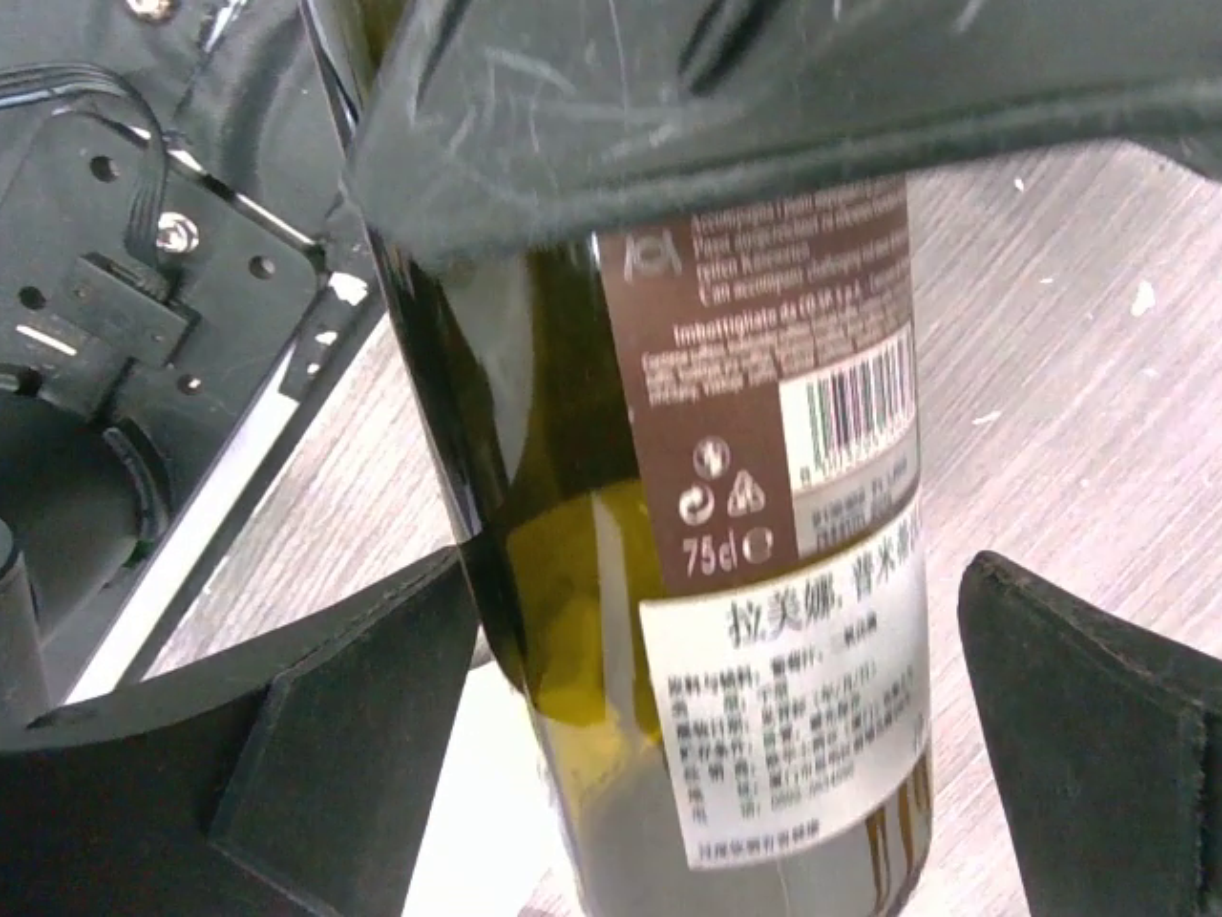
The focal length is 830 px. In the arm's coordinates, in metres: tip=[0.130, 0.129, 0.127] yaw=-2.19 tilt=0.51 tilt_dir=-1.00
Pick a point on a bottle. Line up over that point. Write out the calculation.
Bottle: pixel (663, 367)
Where the gripper would land: (712, 568)
Error right in the image ≈ -0.014 m
Error up in the image ≈ 0.050 m
Image right, in the arm's axes = (cos(yaw), sin(yaw)) = (cos(-2.19), sin(-2.19)) = (-0.580, -0.814)
Image up, in the arm's axes = (-sin(yaw), cos(yaw)) = (0.814, -0.580)
Move = error right * image right + error up * image up = -0.014 * (-0.580, -0.814) + 0.050 * (0.814, -0.580) = (0.049, -0.018) m
Target = tip + move = (0.130, 0.129) + (0.049, -0.018) = (0.179, 0.111) m
Distance to move = sqrt(0.049^2 + (-0.018)^2) = 0.052 m
Lined up before moving (within 0.02 m)? 0.052 >= 0.02, so no
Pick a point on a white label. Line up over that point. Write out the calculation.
White label: pixel (787, 658)
Where the gripper would land: (712, 568)
Error right in the image ≈ 0.000 m
Error up in the image ≈ 0.014 m, ignoring height (the point only appears below the landing spot because of the viewpoint)
Image right, in the arm's axes = (cos(yaw), sin(yaw)) = (cos(-2.19), sin(-2.19)) = (-0.580, -0.814)
Image up, in the arm's axes = (-sin(yaw), cos(yaw)) = (0.814, -0.580)
Move = error right * image right + error up * image up = 0.000 * (-0.580, -0.814) + 0.014 * (0.814, -0.580) = (0.011, -0.008) m
Target = tip + move = (0.130, 0.129) + (0.011, -0.008) = (0.141, 0.121) m
Distance to move = sqrt(0.011^2 + (-0.008)^2) = 0.014 m
Lined up before moving (within 0.02 m)? 0.014 < 0.02, so yes
